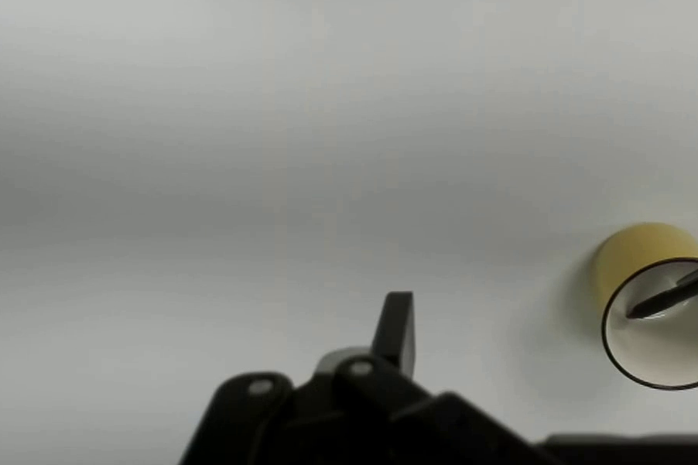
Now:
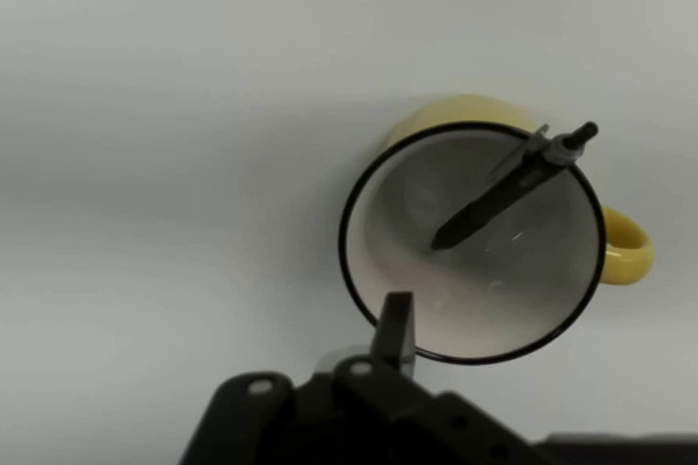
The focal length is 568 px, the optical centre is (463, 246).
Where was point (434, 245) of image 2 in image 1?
[630, 315]
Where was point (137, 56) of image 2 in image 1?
[451, 220]
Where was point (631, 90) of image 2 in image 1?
out of view
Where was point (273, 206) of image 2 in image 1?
[524, 299]
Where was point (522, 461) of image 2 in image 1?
on the gripper
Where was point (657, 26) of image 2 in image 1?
out of view
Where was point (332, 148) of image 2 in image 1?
[563, 261]
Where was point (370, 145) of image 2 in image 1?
[587, 258]
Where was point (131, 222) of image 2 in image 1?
[436, 315]
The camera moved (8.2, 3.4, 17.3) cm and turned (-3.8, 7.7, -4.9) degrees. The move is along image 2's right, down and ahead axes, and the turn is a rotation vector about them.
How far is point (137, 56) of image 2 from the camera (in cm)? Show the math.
Match in image 1: (451, 220)
Lens distortion: small
Corrected for the turn = (451, 220) rotated by (3.8, -7.7, 4.9) degrees = (378, 177)
Shift in x = 378 - 137 = 241 px
Pixels from centre = 378 - 463 = -85 px
Depth = (focal length * move right - pixels from centre * move ahead) / shift = (568 * 8.2 - (-85) * 17.3) / 241 = (4657.6 - (-1470.5)) / 241 = 6128.1 / 241 = 25.4 cm
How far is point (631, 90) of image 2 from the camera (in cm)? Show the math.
Match in image 1: out of view, so can't triangulate
Depth ~ 26.5 cm
